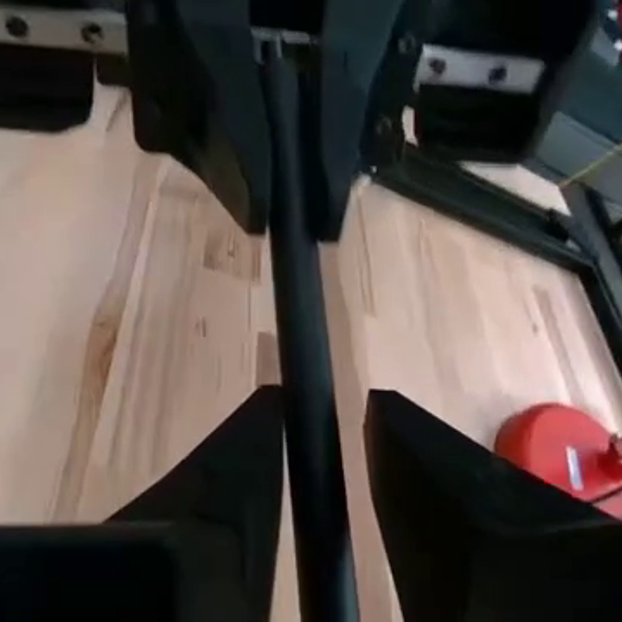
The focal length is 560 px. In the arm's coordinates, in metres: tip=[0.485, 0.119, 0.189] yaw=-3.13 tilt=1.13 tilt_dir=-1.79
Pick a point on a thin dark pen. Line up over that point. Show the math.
Thin dark pen: at (294, 260)
Going straight down, the gripper lands at: (103, 615)
Error right in the image ≈ -0.015 m (measured in the arm's xy plane; from this camera angle, the point appears right of the landing spot)
Error up in the image ≈ 0.024 m
Image right, in the arm's axes = (cos(yaw), sin(yaw)) = (cos(-3.13), sin(-3.13)) = (-1.000, -0.012)
Image up, in the arm's axes = (-sin(yaw), cos(yaw)) = (0.012, -1.000)
Move = error right * image right + error up * image up = -0.015 * (-1.000, -0.012) + 0.024 * (0.012, -1.000) = (0.015, -0.024) m
Target = tip + move = (0.485, 0.119) + (0.015, -0.024) = (0.500, 0.095) m
Distance to move = sqrt(0.015^2 + (-0.024)^2) = 0.028 m
Lined up already (within 0.02 m)? 0.028 >= 0.02, so no
